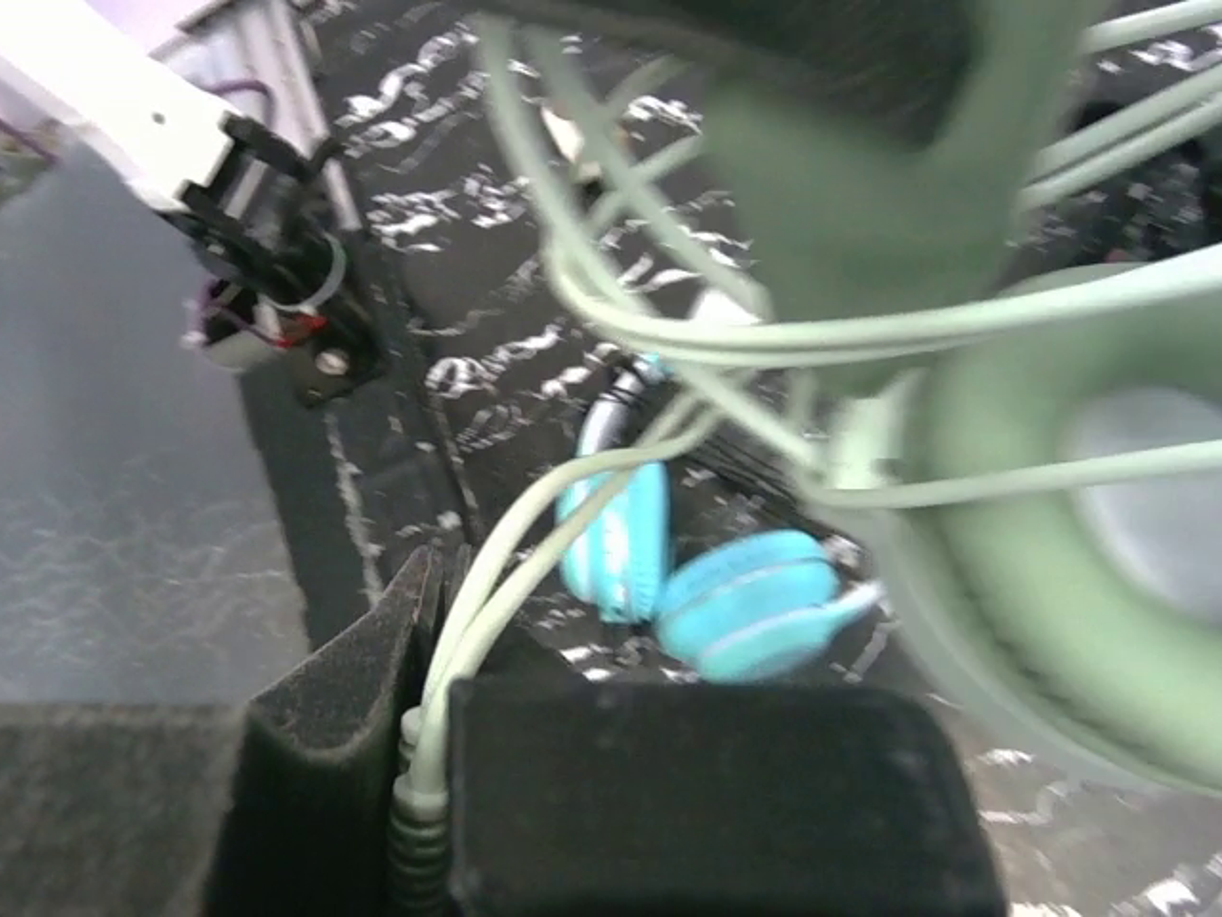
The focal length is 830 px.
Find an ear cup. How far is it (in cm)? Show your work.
Pixel: (745, 612)
Edge pixels: (670, 652), (831, 565)
Apparent span = sqrt((831 - 670)^2 + (652 - 565)^2) = 183 px
True span ≈ 8.6 cm
Distance = focal length * true span / apparent span = 830 * 8.6 / 183 = 39.0 cm
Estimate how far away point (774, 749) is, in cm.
3.3
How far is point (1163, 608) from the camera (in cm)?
14.3
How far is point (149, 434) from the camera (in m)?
0.616
